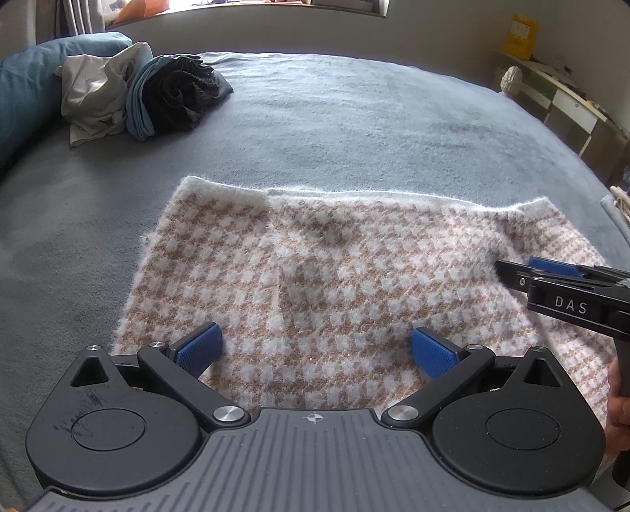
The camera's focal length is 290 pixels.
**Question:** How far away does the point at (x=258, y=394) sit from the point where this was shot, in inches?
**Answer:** 5.1 in

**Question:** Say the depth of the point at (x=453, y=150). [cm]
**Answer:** 38.8 cm

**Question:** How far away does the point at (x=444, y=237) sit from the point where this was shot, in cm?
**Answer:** 18.5 cm

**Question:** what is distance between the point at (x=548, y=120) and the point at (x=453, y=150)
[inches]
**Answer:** 50.6 in

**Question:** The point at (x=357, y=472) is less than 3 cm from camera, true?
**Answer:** No

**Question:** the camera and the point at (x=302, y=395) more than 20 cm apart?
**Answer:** No

